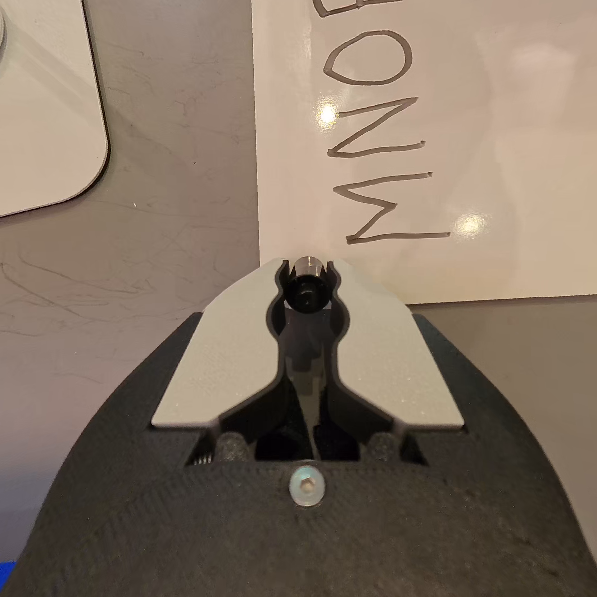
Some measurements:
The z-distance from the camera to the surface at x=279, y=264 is 4.7 inches.
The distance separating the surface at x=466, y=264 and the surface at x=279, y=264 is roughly 3.8 inches.
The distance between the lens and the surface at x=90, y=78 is 6.3 inches.
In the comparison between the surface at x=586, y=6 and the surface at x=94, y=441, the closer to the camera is the surface at x=94, y=441.
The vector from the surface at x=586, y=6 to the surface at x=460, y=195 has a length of 5.8 inches.
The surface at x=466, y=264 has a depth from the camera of 5.7 inches.
